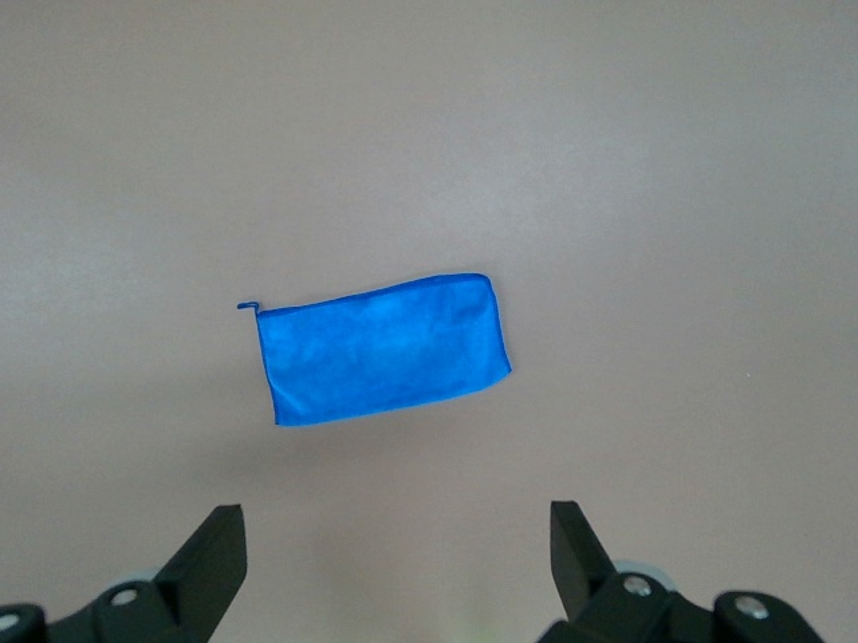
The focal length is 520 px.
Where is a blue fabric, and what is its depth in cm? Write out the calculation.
Pixel: (416, 342)
Edges: (264, 365), (499, 325)
Span in pixels = √((499 − 264)² + (365 − 325)²) = 238 px
Physical span ≈ 29.2 cm
Distance from the camera = focal length × physical span ÷ span in pixels = 520 × 29.2 ÷ 238 = 63.8 cm
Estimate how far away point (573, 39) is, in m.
0.589
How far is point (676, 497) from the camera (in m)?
0.653
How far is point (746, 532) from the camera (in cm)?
65.7
